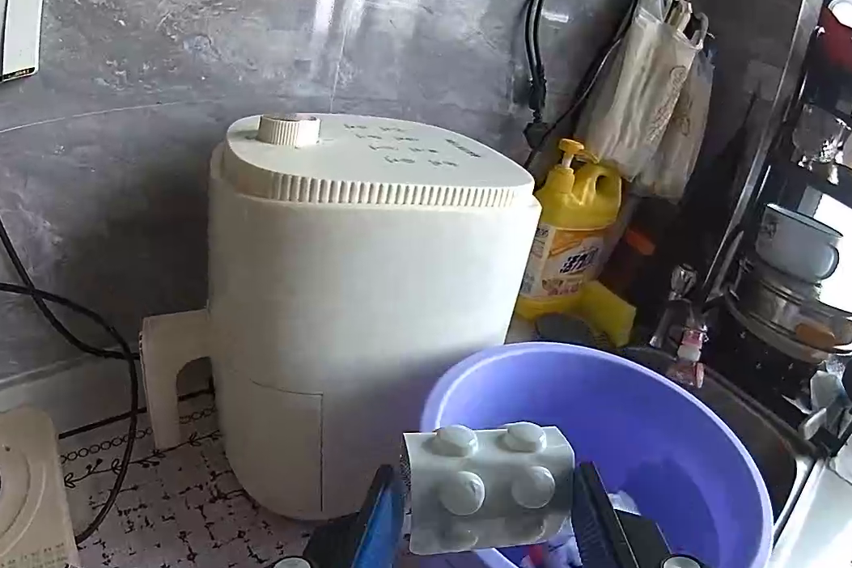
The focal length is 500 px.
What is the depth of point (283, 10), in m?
0.305
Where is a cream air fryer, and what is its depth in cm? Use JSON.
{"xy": [363, 319], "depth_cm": 25.3}
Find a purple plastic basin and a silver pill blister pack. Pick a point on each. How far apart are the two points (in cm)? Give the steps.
Purple plastic basin: pixel (678, 447), depth ≈ 30.6 cm
Silver pill blister pack: pixel (488, 493), depth ≈ 11.9 cm
Difference in the image plane ≈ 13.0 cm
Depth difference = 30.6 − 11.9 = 18.7 cm
Distance = √(difference in the image plane² + depth difference²) = √(13.0² + 18.7²) = 22.8 cm
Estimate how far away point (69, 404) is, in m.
0.328
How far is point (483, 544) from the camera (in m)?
0.122
